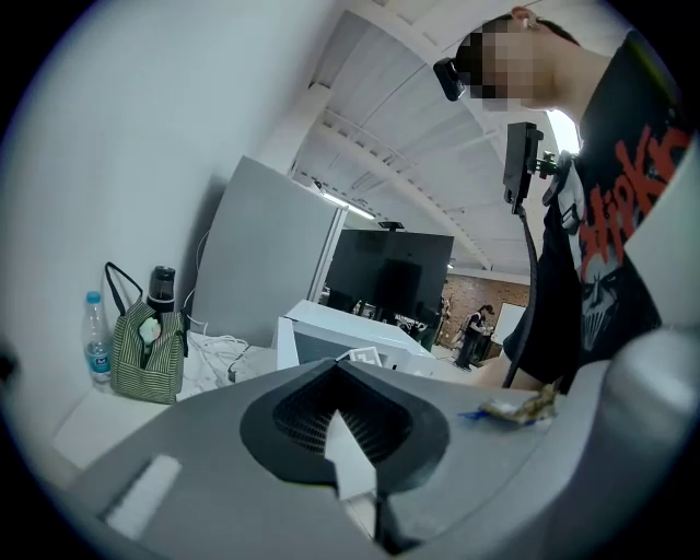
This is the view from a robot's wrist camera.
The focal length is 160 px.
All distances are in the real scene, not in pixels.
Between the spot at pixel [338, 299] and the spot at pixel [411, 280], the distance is 4 ft.
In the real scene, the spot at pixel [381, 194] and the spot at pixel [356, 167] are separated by 3 ft, point to point.
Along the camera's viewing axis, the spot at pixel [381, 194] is 10 ft out.
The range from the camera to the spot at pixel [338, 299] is 8 ft.
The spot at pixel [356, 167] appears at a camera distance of 8 ft.
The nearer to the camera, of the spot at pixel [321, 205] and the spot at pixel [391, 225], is the spot at pixel [321, 205].
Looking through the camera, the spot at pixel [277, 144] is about 3 ft away.
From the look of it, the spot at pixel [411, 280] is 4 ft from the camera.
